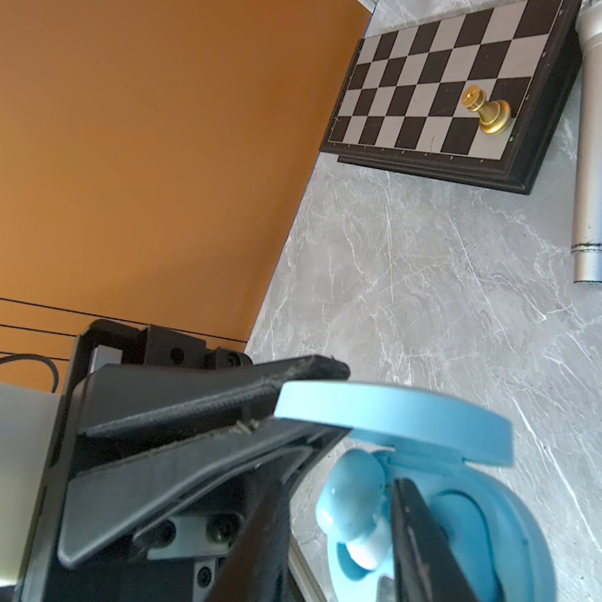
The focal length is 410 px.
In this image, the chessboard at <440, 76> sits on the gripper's right.
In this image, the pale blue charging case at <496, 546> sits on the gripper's right.
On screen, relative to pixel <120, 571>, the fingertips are higher.
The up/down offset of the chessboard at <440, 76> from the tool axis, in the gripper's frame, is 5.8cm up.
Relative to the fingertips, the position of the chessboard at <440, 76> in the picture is higher.
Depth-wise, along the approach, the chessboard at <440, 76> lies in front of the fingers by 41.4cm.
